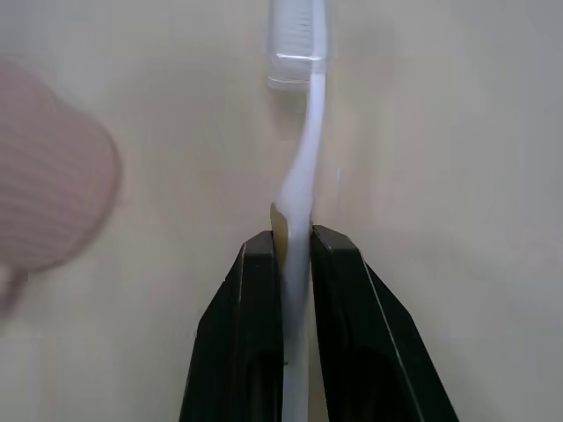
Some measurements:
1. In this picture, how far from the camera is the spot at (368, 109)?
13.3cm.
2. In this picture, how far from the camera is the spot at (258, 111)?
14.2cm.
3. In this picture, how far from the camera is the spot at (221, 287)?
7.1cm.
4. In this picture, how far from the camera is the white toothbrush located at (303, 168)?
10.4cm.
5. In this picture, how far from the camera is the spot at (311, 91)?
11.1cm.
6. In this picture, how far from the camera is the spot at (273, 39)?
11.2cm.
7. Give the depth of the spot at (266, 280) relative to the camera.
6.9cm.
8. How far does the spot at (355, 261) lie from the point of view of this shot?
7.4cm.
